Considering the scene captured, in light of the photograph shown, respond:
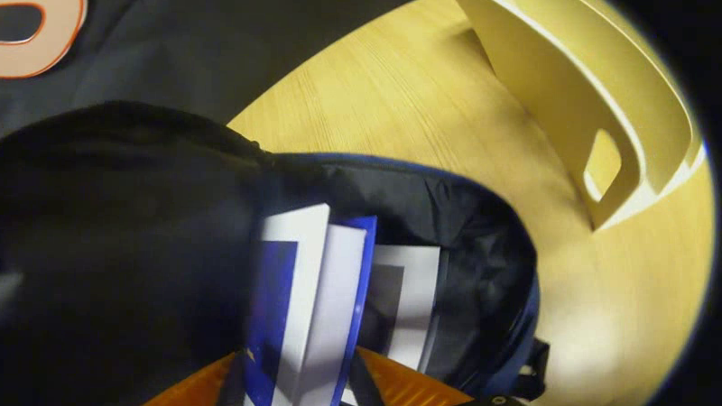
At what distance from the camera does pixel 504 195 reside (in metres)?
0.24

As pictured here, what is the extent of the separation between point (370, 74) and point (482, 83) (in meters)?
0.15

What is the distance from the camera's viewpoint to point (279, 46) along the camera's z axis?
401 mm

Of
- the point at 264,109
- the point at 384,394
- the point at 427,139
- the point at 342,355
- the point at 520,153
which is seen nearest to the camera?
the point at 384,394

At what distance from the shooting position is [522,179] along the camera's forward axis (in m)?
0.24

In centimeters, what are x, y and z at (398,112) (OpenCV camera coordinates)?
(4.8, -11.8, 32.2)

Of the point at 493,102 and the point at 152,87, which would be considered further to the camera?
the point at 152,87

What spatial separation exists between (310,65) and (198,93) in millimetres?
200

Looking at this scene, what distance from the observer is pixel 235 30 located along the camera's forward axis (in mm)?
333

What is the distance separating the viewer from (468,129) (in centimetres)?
27.4

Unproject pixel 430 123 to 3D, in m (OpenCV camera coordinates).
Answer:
(0.078, -0.096, 0.298)

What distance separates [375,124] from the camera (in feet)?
1.09

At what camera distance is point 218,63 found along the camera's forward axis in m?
0.38

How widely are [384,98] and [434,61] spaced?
90 millimetres

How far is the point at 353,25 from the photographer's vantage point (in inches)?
15.79

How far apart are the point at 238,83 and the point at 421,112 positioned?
0.32 meters
